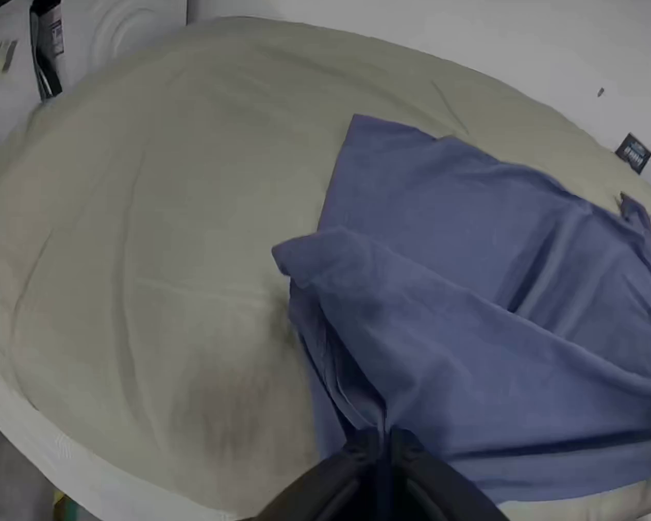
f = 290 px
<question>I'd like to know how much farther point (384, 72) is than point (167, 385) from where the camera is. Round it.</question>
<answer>0.32 m</answer>
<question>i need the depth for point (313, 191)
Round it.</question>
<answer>0.22 m</answer>
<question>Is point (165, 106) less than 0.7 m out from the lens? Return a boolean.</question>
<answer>true</answer>
